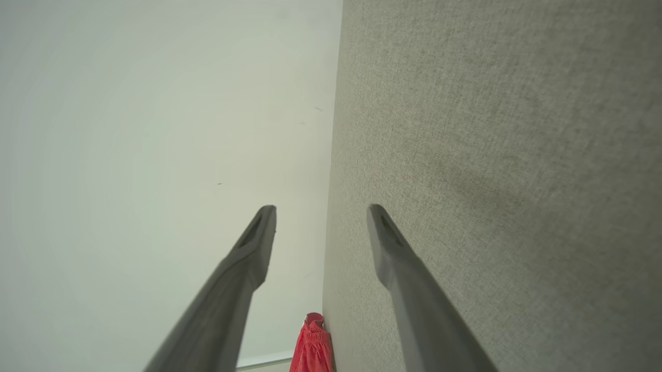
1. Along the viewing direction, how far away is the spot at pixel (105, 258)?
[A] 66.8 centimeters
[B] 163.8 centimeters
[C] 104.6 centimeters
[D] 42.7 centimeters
[A]
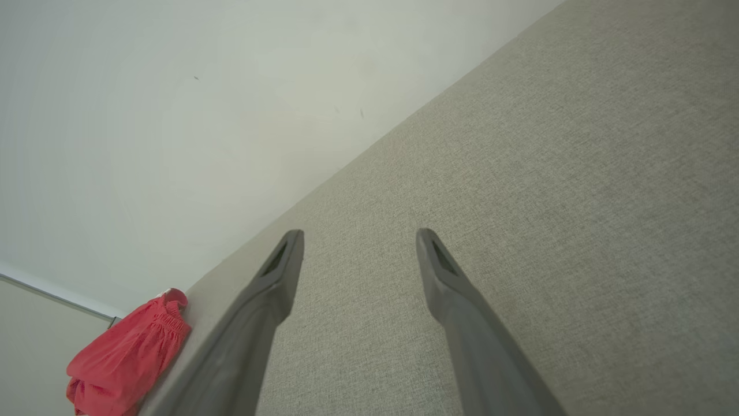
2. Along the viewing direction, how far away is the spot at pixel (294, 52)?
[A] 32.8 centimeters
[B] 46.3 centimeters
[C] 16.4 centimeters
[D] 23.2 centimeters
[B]
